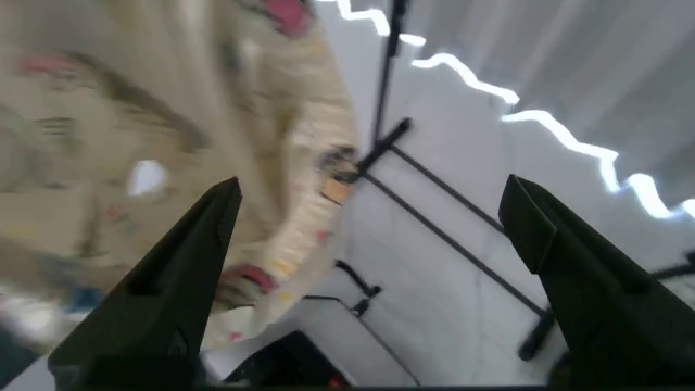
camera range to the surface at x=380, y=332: 973 millimeters
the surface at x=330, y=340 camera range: 737 millimeters
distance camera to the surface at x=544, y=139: 1235 millimeters
